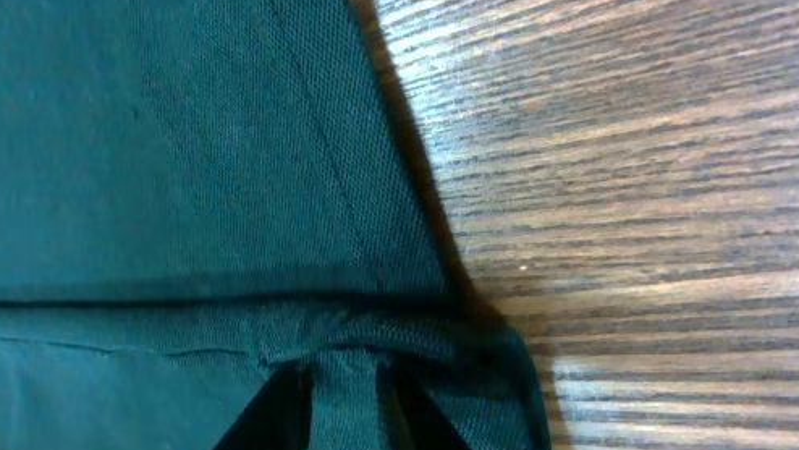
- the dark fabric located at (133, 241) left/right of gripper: left
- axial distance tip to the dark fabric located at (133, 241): 5.5 cm
